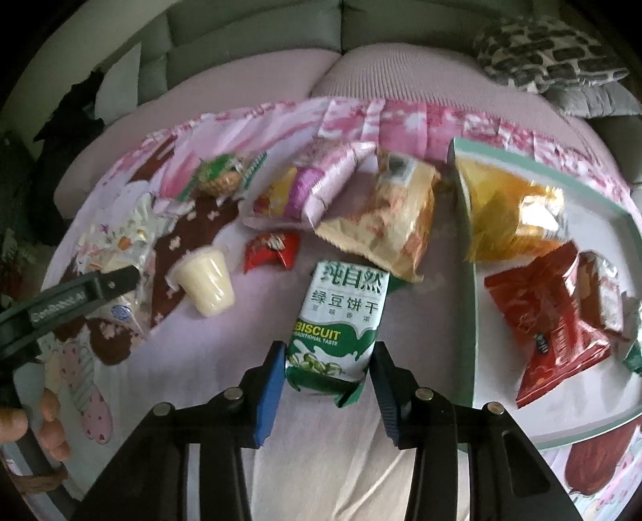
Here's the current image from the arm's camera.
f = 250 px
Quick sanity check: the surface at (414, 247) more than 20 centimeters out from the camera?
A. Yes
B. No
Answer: B.
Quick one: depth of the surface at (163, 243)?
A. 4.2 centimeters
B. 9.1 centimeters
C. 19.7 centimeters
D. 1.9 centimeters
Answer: C.
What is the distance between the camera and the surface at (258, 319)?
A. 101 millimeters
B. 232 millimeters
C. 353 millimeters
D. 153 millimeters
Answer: D.
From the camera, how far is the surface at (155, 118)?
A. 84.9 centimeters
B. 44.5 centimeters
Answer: B.
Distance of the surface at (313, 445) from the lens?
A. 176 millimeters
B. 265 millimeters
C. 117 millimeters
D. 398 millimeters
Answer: C.
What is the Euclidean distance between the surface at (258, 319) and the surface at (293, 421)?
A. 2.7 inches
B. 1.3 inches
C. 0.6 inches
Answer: A.
